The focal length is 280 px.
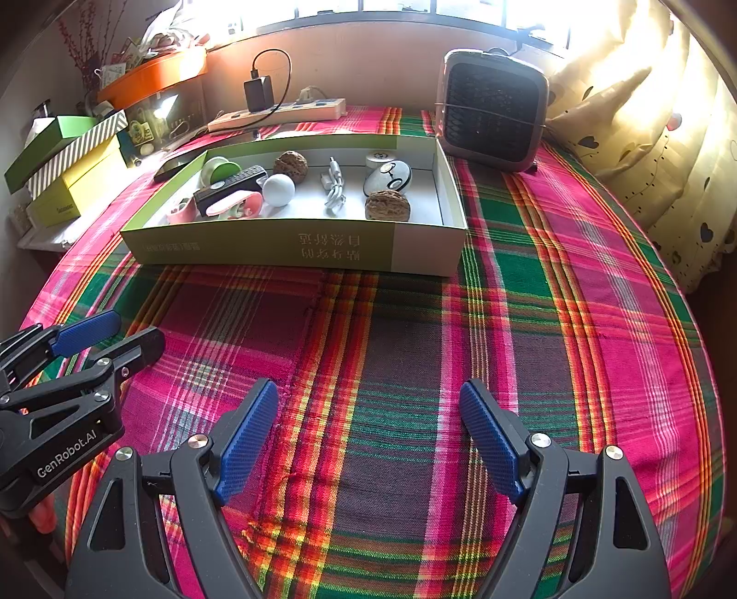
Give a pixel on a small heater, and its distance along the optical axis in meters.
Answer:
(493, 108), 0.210 meters

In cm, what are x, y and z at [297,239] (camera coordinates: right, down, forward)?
(-3.7, -3.8, 14.9)

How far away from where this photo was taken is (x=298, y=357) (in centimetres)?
13.2

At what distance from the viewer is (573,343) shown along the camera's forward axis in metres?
0.13

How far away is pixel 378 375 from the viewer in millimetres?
127

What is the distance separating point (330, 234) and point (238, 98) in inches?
25.10

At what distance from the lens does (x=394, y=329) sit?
14.2cm

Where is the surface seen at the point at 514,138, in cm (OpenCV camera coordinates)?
(15.2, -17.4, 22.3)

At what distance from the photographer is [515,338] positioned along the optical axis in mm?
137

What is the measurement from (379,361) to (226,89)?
0.73 metres

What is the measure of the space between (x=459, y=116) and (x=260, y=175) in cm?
20.6

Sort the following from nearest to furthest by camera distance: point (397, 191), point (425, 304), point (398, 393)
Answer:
point (398, 393)
point (425, 304)
point (397, 191)

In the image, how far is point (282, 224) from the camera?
0.464 ft

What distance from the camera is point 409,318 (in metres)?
0.15

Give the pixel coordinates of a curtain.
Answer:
[645, 138]

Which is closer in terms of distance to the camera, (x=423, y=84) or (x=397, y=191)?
(x=397, y=191)

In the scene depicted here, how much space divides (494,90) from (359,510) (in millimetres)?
337

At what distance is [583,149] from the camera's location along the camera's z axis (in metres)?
0.37

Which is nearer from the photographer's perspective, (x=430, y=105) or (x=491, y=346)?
(x=491, y=346)

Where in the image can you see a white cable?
[335,184]

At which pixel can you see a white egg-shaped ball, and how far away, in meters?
(279, 189), 0.197 meters
